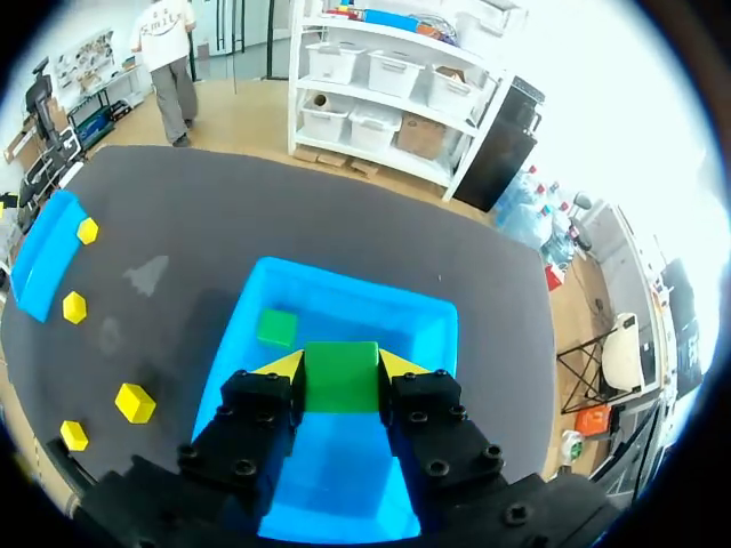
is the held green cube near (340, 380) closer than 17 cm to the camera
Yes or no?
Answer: Yes.
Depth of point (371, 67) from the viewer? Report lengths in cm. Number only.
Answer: 91.7
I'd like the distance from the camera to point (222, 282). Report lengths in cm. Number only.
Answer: 24.1
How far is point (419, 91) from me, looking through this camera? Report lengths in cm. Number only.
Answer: 110.0
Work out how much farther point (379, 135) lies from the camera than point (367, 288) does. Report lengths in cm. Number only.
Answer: 105.0
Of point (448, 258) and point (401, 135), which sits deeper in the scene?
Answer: point (401, 135)
